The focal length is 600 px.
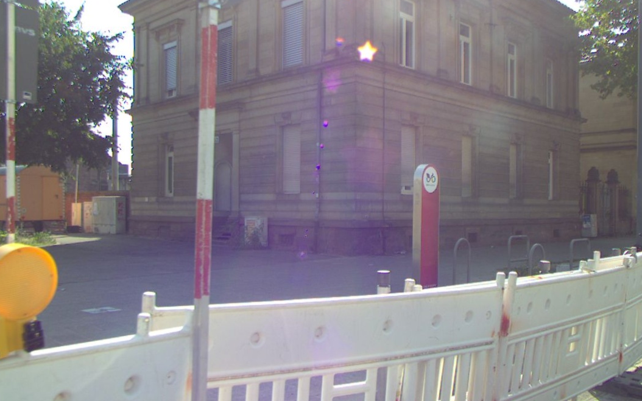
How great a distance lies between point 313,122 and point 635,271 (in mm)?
13403

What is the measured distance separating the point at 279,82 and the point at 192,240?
6.75 metres

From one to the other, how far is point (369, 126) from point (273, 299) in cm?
944

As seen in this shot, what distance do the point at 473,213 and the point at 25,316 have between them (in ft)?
55.0

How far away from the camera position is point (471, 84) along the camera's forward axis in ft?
68.8

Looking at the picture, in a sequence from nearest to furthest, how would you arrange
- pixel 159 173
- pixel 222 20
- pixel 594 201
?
pixel 222 20 < pixel 159 173 < pixel 594 201

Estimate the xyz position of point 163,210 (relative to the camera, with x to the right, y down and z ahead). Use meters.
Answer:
(-6.32, 0.38, 24.08)

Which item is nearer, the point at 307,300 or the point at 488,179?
the point at 307,300

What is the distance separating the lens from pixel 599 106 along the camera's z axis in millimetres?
34983

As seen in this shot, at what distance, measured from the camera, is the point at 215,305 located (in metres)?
8.33

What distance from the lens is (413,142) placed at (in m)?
19.4

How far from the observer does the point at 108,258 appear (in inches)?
630

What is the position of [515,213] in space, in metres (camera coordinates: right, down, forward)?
(7.50, 0.47, 23.61)

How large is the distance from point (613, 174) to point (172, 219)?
22.7m

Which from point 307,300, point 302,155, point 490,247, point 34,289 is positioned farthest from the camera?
point 490,247

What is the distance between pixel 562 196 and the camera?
26742mm

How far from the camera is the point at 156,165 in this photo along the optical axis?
80.3 feet

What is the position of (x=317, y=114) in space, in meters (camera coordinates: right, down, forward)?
(-0.10, -2.45, 17.94)

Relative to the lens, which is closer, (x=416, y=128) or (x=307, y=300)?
(x=307, y=300)

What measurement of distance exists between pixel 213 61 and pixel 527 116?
941 inches

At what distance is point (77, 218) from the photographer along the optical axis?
28.6 metres

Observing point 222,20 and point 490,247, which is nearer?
point 222,20

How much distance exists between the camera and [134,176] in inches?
1010
